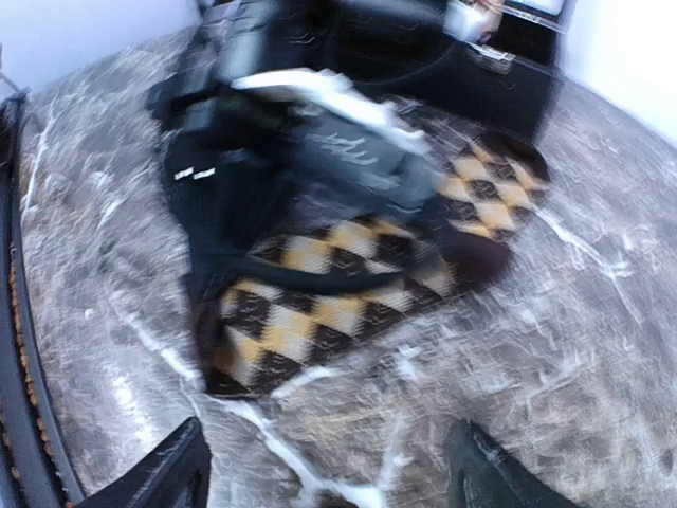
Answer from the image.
Work out how far point 218,61 is from the camera's viewpoint. No need to be exact.
Answer: approximately 15 centimeters
How far off is point 180,378 from whoever took this picture? No need to be exact.
Answer: approximately 16 centimeters
From the camera's point of view, is point 142,248 or point 470,105 farther away?
Answer: point 470,105
Point 368,359 or point 542,186: which one is nearer the camera?
Answer: point 368,359
i need the depth for point 275,58
No need to be exact.
Answer: approximately 15 centimeters
